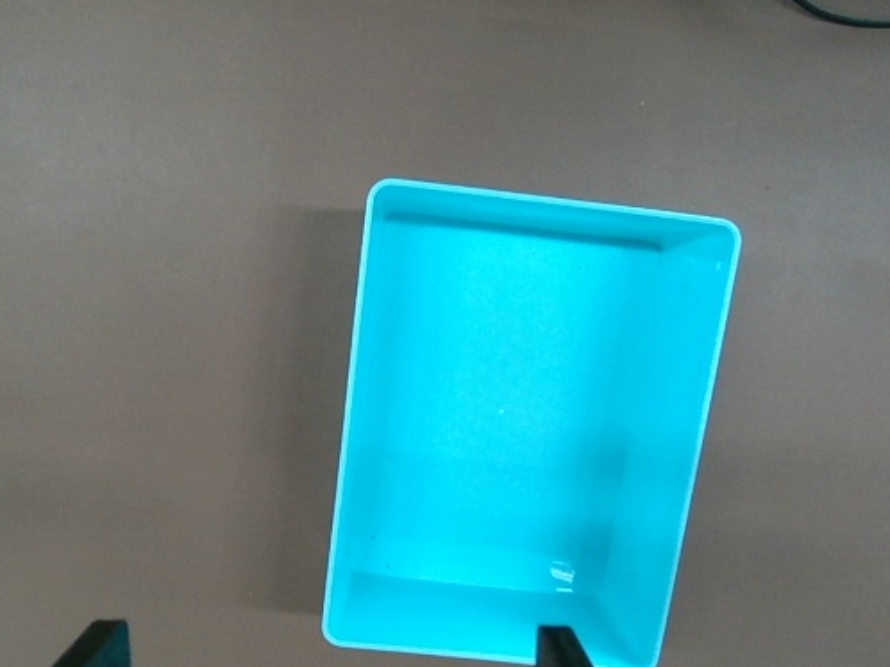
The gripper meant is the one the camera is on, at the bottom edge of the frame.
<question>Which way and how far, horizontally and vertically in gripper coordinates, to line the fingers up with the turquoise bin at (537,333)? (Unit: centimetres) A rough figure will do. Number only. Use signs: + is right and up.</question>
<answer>+14, +6</answer>
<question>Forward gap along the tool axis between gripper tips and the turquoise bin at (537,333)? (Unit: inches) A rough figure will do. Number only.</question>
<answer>16</answer>
